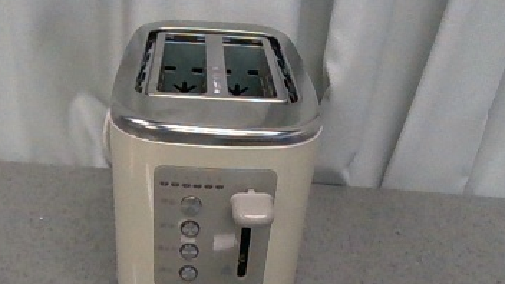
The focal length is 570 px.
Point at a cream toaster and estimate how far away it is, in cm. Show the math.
Position in the image: (214, 119)
Edge pixels: (112, 169), (312, 169)
Size in pixels = 312 - 112 = 200 px
Actual size ≈ 14.2 cm
Distance = focal length · actual size / size in pixels = 570 · 14.2 / 200 = 40.5 cm
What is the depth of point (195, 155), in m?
0.38
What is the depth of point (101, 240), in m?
0.57
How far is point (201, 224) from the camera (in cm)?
40.9
